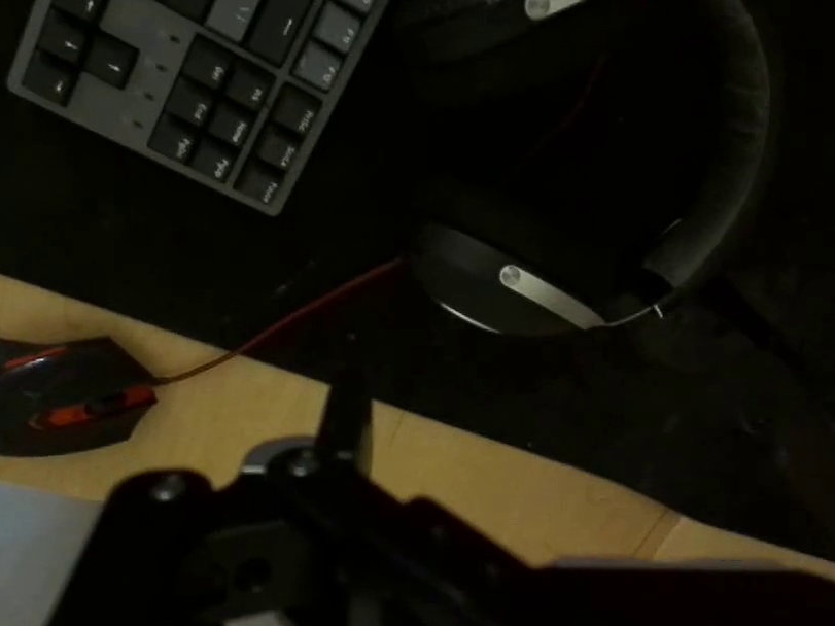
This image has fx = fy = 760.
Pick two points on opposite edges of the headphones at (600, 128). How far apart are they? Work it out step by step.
True size ≈ 15.5 cm
Edges: (468, 137), (773, 117)
Size in pixels = √((773 − 468)² + (137 − 117)²) = 306 px
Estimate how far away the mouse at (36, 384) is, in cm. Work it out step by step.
True size ≈ 6.2 cm
Edges: (36, 456), (37, 343)
Size in pixels = √((37 − 36)² + (456 − 343)²) = 113 px
Depth = focal length × true size / size in pixels = 760 × 6.2 / 113 = 41.7 cm
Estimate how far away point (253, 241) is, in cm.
40.7
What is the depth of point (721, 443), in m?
0.560
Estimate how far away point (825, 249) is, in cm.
49.8
